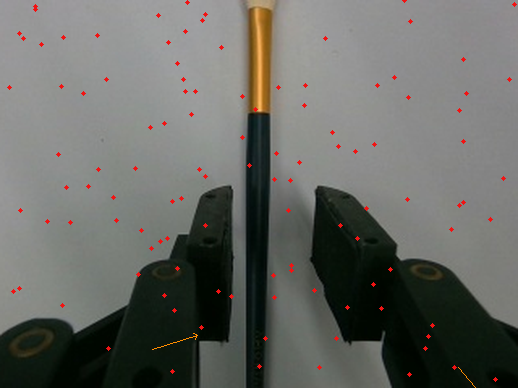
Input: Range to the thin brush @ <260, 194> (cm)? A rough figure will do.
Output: 11
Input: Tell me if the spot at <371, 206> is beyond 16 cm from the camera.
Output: No
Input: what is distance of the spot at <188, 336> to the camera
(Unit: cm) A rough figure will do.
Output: 5
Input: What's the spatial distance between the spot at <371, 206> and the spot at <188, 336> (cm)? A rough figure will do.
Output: 9
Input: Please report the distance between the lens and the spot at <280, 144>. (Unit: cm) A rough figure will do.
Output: 12
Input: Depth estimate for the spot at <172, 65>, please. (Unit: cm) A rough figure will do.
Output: 12
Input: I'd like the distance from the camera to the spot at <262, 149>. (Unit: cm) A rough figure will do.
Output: 12
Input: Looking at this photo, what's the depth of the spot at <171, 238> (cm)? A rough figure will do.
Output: 12
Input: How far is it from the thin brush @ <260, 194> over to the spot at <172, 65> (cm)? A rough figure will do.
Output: 5
